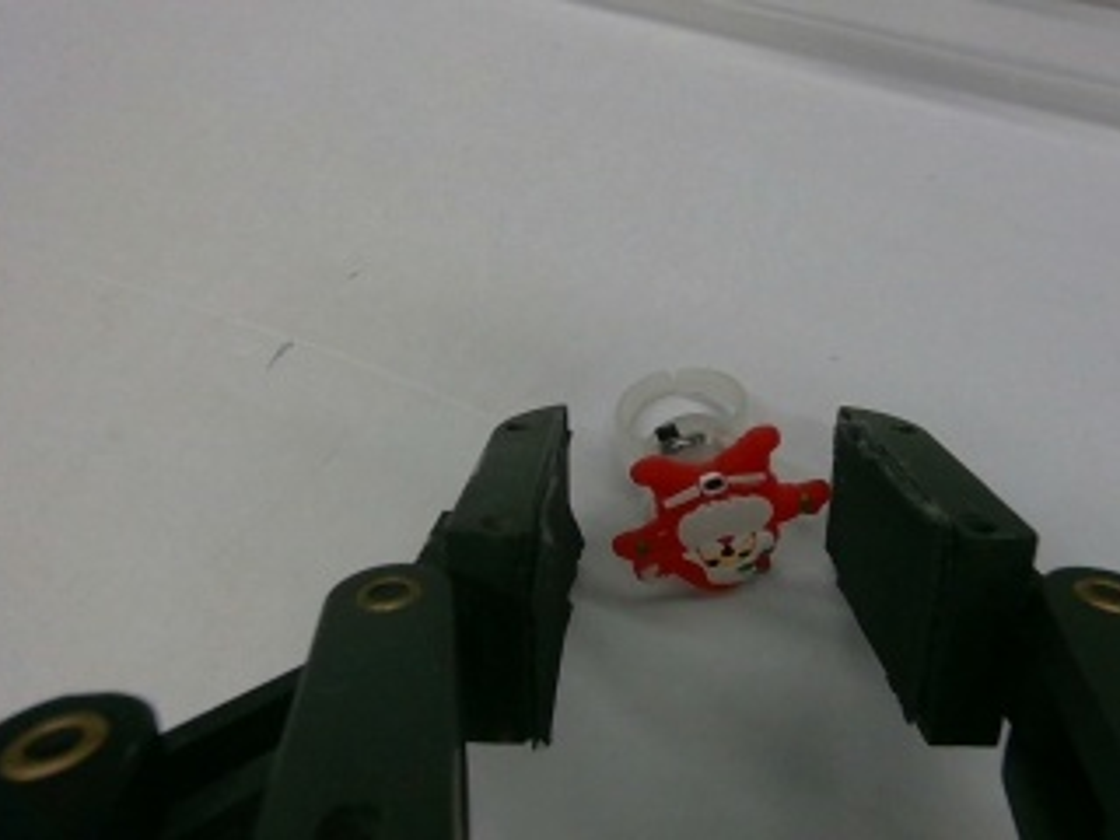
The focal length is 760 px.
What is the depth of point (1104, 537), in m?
0.110
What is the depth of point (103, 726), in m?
0.051
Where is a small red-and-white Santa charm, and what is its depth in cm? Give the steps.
Location: (722, 498)
Edge pixels: (613, 543), (829, 485)
Span in pixels = √((829 - 613)² + (543 - 485)²) = 224 px
Physical span ≈ 2.6 cm
Depth = focal length × physical span / span in pixels = 760 × 2.6 / 224 = 8.8 cm
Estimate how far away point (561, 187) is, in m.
0.145
